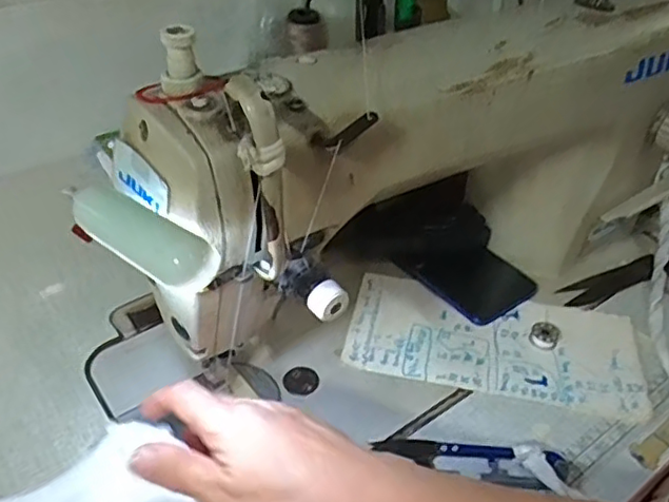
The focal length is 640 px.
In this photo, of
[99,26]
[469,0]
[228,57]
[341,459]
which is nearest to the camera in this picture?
[341,459]

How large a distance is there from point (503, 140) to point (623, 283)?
0.236 metres

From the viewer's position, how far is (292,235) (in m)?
0.317

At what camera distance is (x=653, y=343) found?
1.589ft

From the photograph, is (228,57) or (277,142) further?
(228,57)

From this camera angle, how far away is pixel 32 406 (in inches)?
16.65

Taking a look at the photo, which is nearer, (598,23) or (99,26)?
(598,23)

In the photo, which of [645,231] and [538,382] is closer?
[538,382]

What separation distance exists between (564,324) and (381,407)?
0.167 meters

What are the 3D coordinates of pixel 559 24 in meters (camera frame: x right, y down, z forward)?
(0.144, -0.145, 0.398)

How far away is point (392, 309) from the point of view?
49.9 centimetres

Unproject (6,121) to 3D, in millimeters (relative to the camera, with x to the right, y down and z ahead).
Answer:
(-294, -116, 578)

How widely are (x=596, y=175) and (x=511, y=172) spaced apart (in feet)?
0.230

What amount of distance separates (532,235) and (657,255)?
0.125m

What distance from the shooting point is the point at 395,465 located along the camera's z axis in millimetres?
314

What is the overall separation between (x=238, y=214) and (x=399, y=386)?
20.9cm

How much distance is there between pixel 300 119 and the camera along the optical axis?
0.295 metres

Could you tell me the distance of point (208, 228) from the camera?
284 millimetres

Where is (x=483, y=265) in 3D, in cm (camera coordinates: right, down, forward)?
(13.3, 1.3, 56.4)

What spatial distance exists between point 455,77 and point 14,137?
431mm

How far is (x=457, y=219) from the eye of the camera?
556 millimetres

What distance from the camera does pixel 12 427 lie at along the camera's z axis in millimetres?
411

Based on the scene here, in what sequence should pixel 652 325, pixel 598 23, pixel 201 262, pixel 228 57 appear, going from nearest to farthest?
pixel 201 262, pixel 598 23, pixel 652 325, pixel 228 57
